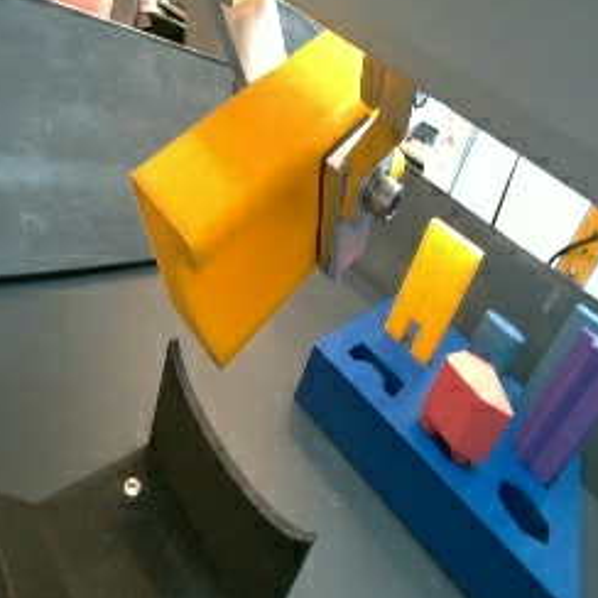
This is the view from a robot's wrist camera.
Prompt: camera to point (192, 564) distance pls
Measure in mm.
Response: 219

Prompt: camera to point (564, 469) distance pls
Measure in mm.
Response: 373

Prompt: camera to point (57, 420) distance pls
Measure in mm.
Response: 250

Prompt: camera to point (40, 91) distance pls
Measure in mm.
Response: 346

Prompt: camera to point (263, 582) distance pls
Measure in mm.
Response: 201

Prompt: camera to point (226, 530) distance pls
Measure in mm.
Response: 214

